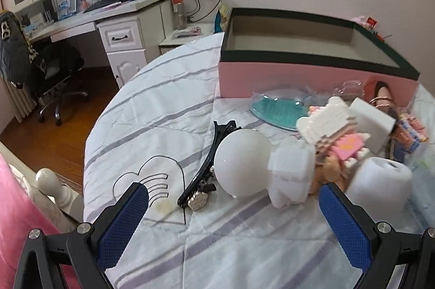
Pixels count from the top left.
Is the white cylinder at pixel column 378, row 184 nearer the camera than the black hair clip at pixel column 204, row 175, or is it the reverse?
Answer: The white cylinder.
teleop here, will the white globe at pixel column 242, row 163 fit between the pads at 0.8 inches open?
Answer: No.
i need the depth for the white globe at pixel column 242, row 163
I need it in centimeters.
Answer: Approximately 12.5 centimeters.
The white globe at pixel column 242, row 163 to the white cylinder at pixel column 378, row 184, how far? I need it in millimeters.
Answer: Approximately 89 millimeters.
